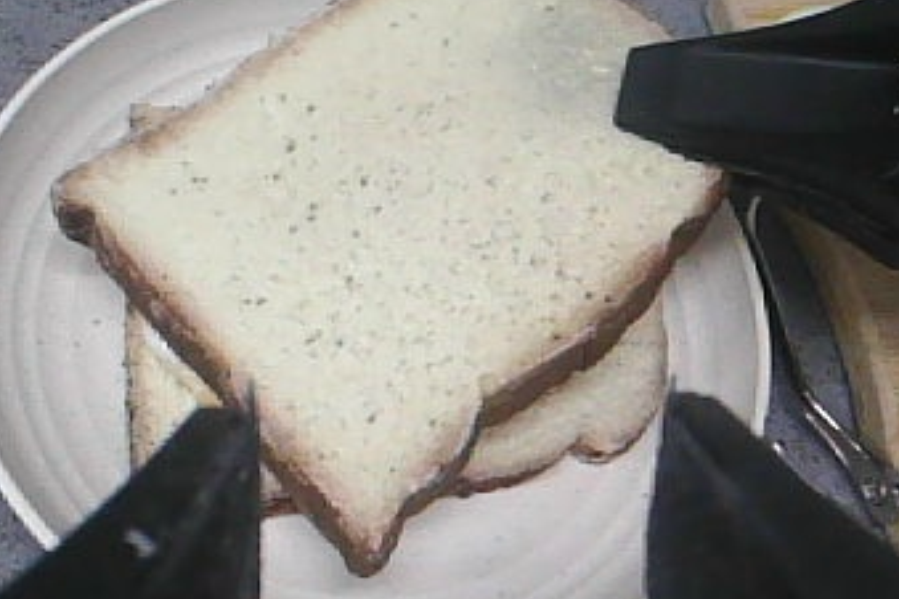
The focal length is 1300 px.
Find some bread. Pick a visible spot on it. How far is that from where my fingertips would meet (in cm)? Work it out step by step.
Where the fingertips would meet: at (445, 556), depth ≈ 11.6 cm
Bread: at (404, 223), depth ≈ 30.1 cm
Forward = object depth - fingertip depth = 30.1 - 11.6 = 18.5 cm
Right of the fingertips ≈ -1.0 cm
Down from the fingertips ≈ -2.4 cm
Distance = sqrt(forward^2 + right^2 + down^2) = sqrt(18.5^2 + (-1.0)^2 + (-2.4)^2) = 18.7 cm
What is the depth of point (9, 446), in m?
0.28
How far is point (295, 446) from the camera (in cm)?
27.6
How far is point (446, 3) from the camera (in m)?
0.34
